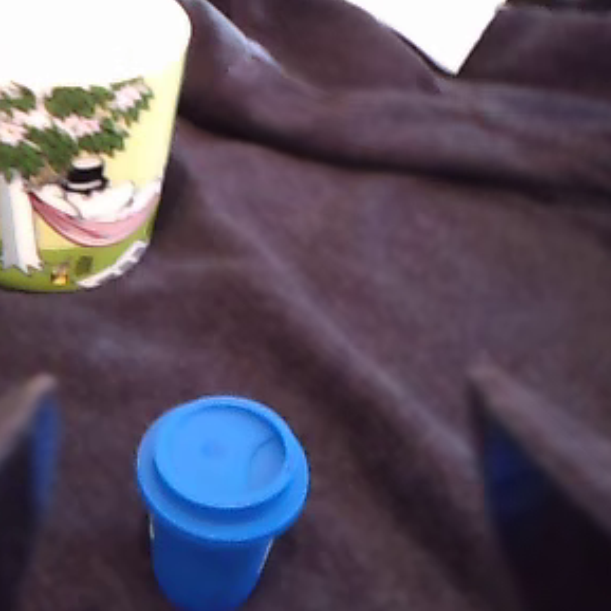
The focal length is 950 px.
breadth of the blue coffee capsule (mm):
34
the green coffee cup or the blue coffee capsule farther away:
green coffee cup
